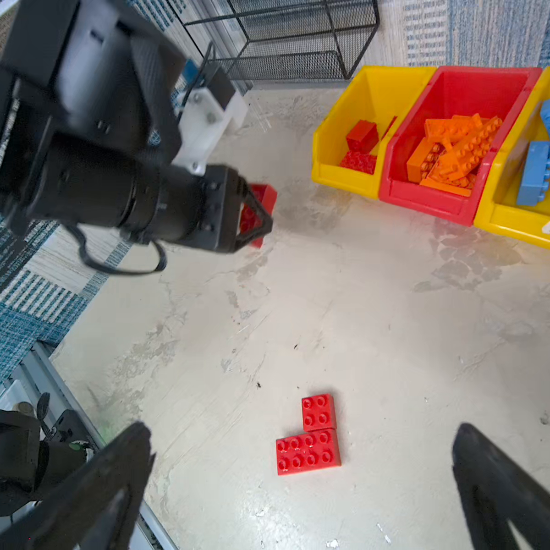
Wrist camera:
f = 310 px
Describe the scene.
A black robot arm is over a pale, scuffed table, with a red block at its gripper. Two more red toy bricks lie on the table, and a row of yellow and red bins holding bricks sorted by colour sits at the upper right. A dark wire mesh rack and a blue and white patterned floor covering are visible beyond the table.
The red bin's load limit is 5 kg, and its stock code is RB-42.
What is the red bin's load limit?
5 kg
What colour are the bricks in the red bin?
Orange
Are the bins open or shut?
Open
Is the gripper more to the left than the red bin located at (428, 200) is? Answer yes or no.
Yes.
